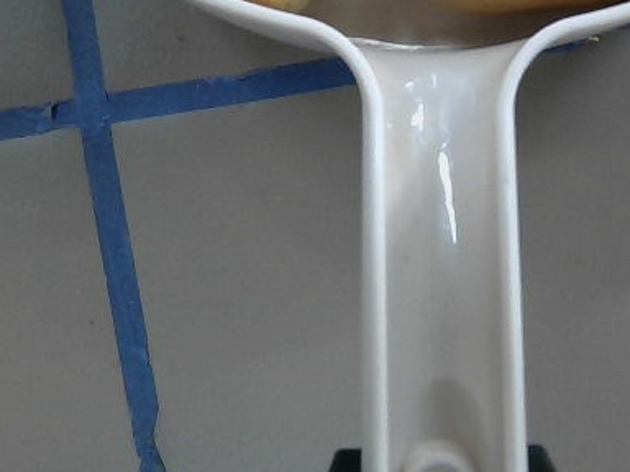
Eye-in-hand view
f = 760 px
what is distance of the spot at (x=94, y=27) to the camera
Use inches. 10.2 inches from the camera.
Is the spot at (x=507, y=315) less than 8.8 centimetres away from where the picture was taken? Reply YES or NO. NO.
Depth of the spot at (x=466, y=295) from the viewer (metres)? That's 0.146 metres.
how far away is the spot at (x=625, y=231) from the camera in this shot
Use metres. Roughly 0.249 metres.
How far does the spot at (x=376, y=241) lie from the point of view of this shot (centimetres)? That's 14.6 centimetres.
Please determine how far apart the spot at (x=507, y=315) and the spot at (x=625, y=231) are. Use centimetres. ~12.8 centimetres
